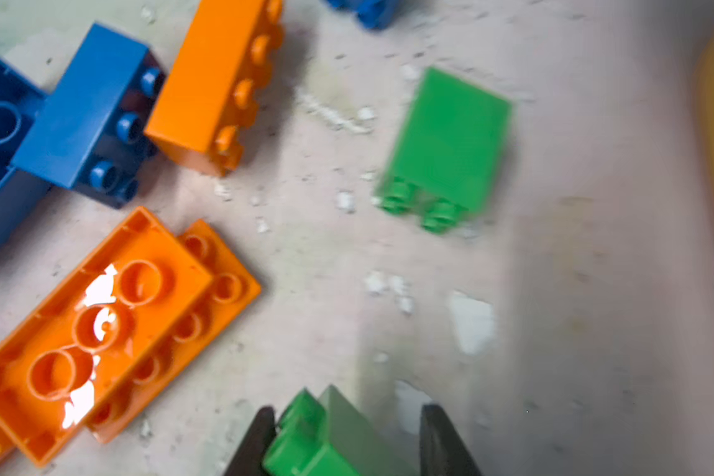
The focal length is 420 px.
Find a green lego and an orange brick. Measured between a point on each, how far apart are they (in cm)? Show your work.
Green lego: at (448, 148), depth ≈ 13.5 cm
Orange brick: at (207, 107), depth ≈ 13.0 cm
Difference in the image plane ≈ 7.7 cm
Depth difference = 13.5 - 13.0 = 0.5 cm
Distance = sqrt(difference in the image plane^2 + depth difference^2) = sqrt(7.7^2 + 0.5^2) = 7.7 cm
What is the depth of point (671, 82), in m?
0.186
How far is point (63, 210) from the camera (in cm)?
15.0
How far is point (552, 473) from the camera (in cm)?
14.7
